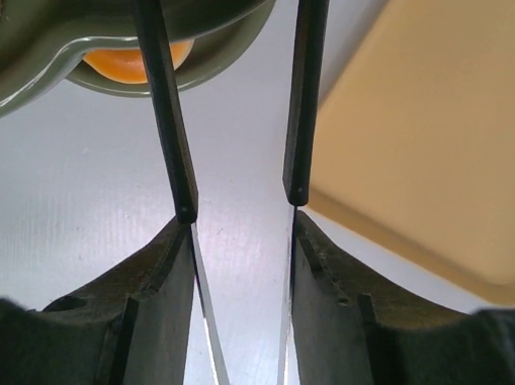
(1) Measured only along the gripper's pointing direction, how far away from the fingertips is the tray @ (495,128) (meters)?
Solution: 0.116 metres
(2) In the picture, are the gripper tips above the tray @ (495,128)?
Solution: no
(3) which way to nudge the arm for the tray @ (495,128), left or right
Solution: right
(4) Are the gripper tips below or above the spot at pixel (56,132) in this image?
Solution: below
